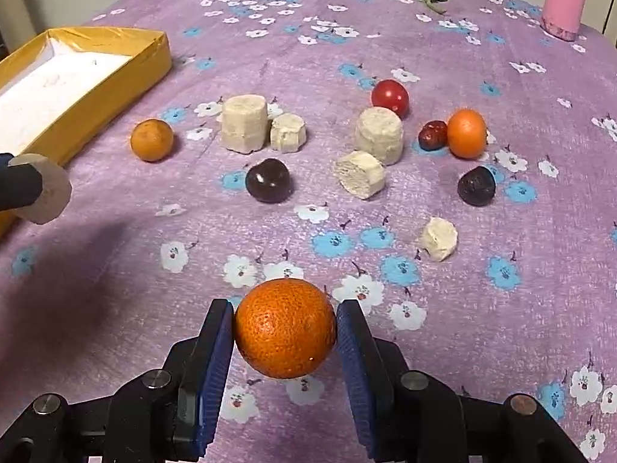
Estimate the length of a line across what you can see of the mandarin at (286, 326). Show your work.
True size ≈ 3.4 cm
Endpoints: (286, 277), (286, 379)
Size in pixels = 379 - 277 = 102 px
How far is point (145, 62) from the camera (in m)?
0.31
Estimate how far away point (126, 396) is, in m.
0.07
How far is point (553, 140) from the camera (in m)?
0.26
